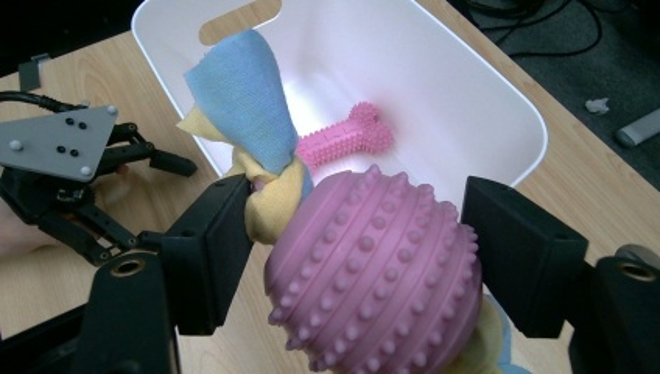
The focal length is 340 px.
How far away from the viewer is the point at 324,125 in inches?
14.64

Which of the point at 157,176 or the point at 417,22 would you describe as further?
the point at 157,176

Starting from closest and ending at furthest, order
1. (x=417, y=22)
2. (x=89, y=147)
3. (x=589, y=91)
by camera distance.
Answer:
(x=89, y=147) → (x=417, y=22) → (x=589, y=91)

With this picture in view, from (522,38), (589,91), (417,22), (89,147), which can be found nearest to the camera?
(89,147)

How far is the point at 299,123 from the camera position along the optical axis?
37.3 centimetres

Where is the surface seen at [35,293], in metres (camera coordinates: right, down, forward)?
(-0.260, 0.095, 0.297)

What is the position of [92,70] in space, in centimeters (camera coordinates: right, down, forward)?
(-28.6, -14.0, 40.5)

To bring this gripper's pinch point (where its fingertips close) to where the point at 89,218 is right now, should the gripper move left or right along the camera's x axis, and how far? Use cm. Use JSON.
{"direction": "left", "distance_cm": 19.2}

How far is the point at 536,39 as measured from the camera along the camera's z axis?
137.5 cm

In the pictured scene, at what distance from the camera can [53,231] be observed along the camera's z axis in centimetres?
24.6

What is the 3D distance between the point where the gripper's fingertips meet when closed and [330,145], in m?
0.22

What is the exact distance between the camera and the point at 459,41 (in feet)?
0.75

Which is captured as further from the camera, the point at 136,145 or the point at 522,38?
the point at 522,38

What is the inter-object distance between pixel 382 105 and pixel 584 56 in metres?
1.45

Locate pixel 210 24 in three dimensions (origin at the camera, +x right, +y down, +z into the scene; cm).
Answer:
(-15.4, -21.1, 43.7)

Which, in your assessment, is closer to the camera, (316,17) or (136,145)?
(136,145)

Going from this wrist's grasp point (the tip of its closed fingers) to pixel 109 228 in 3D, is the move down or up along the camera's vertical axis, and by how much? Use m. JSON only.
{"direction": "down", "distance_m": 0.026}

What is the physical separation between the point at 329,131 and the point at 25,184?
238 millimetres

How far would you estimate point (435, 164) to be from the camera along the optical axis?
0.32 metres

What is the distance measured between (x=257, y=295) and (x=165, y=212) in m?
0.12

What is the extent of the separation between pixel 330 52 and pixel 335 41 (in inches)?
0.67

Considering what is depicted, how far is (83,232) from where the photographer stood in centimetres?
24.7

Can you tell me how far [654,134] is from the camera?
1.13m

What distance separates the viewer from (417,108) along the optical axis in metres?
0.30

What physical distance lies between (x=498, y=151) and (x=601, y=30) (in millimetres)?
1664

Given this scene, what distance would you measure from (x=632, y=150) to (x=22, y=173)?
5.133 ft

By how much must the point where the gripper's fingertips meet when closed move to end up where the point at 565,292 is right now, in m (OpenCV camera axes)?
(0.039, 0.015, -0.045)
